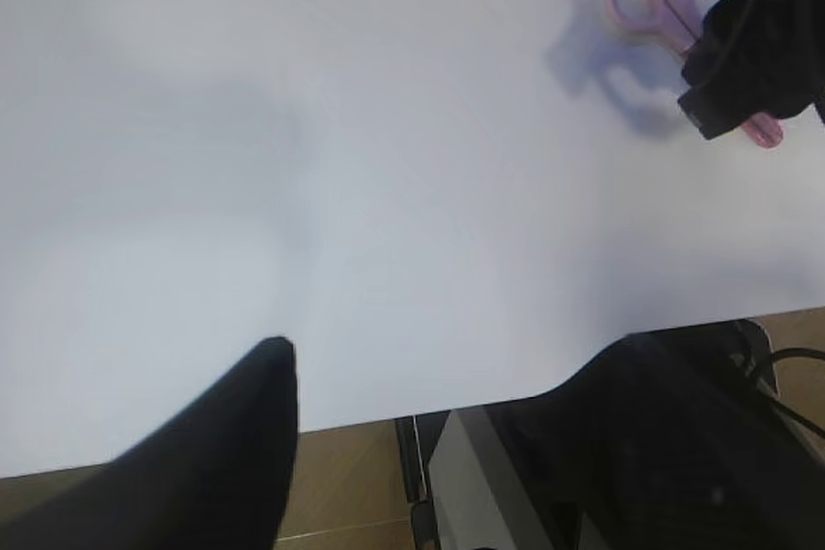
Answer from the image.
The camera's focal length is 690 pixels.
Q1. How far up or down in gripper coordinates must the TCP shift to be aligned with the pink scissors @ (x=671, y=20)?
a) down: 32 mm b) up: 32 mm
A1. b)

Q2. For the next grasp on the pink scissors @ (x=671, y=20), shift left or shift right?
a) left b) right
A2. b)

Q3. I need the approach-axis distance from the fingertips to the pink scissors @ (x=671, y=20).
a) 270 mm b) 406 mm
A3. a)

